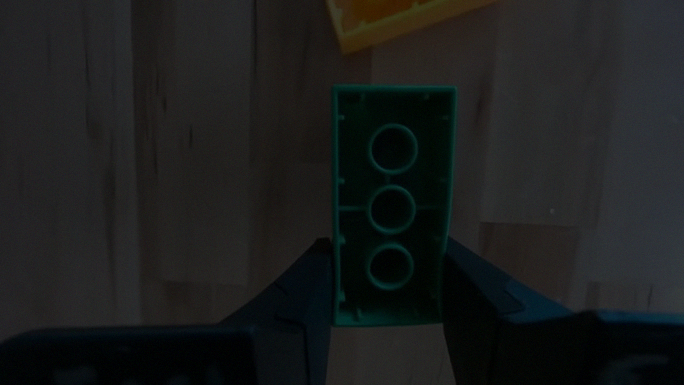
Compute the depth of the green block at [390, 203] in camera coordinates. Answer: Approximately 0.096 meters.
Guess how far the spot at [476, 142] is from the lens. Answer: Approximately 0.127 meters.
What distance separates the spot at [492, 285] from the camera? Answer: Approximately 0.073 meters.
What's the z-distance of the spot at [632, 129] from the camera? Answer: Approximately 0.124 meters.
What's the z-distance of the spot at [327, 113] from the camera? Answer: Approximately 0.127 meters.
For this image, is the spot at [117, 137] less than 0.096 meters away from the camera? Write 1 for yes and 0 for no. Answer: 0
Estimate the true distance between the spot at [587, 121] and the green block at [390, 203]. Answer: Approximately 0.085 meters.
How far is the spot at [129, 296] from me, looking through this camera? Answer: Approximately 0.138 meters.
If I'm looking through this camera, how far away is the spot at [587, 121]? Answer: Approximately 0.124 meters.
